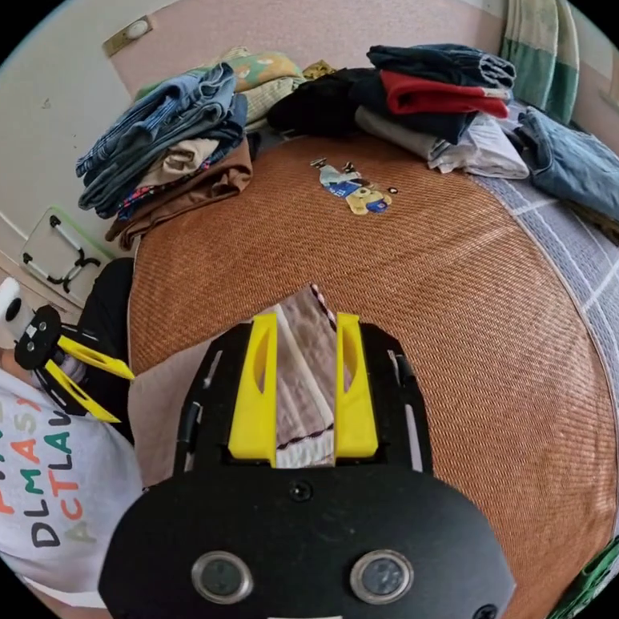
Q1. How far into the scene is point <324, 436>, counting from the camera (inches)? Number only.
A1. 7.8

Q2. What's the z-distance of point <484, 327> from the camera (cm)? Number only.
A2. 22.2

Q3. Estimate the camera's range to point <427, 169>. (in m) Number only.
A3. 0.342

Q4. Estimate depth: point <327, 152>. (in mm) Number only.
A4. 404

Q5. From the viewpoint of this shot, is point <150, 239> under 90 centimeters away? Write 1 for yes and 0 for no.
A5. 1

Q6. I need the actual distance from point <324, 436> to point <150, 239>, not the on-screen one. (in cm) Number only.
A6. 49.5

